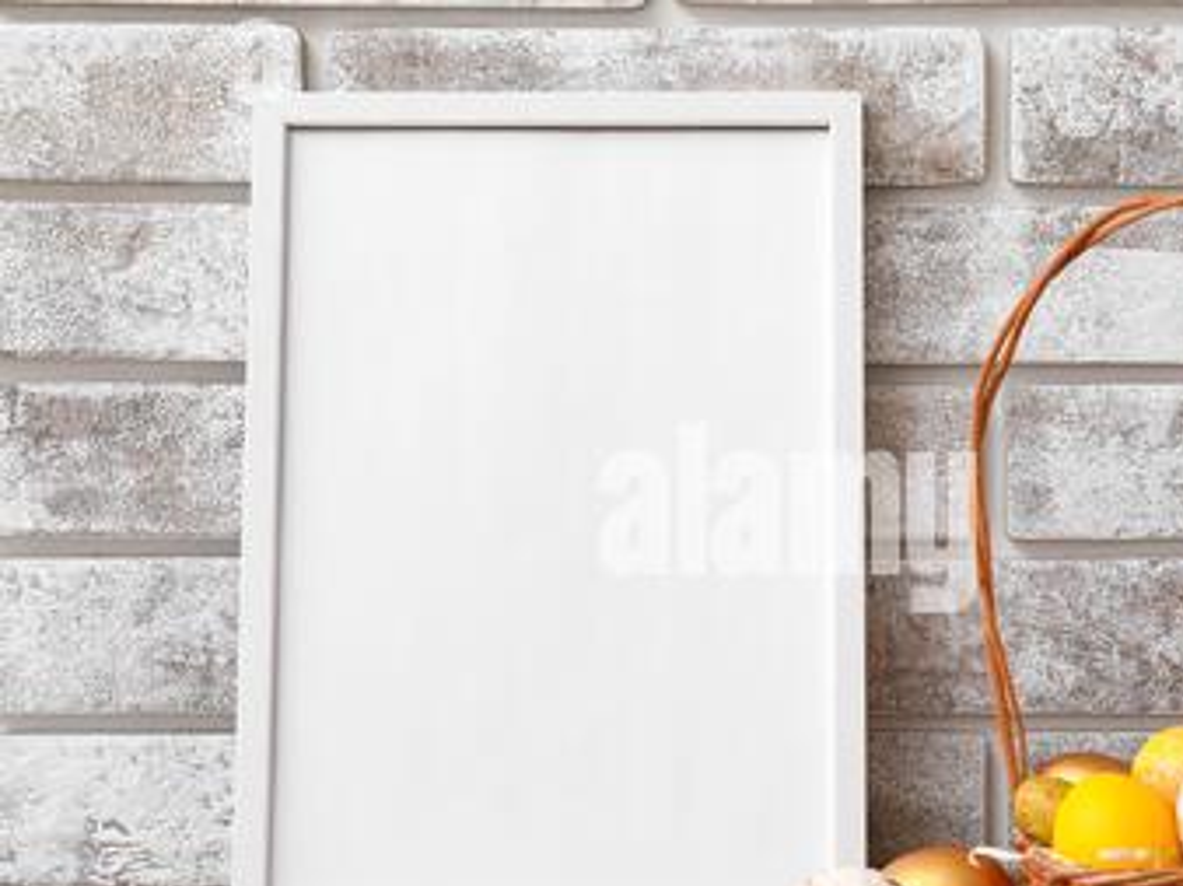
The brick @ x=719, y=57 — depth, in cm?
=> 107.3 cm.
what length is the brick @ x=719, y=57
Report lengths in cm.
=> 25.6 cm.
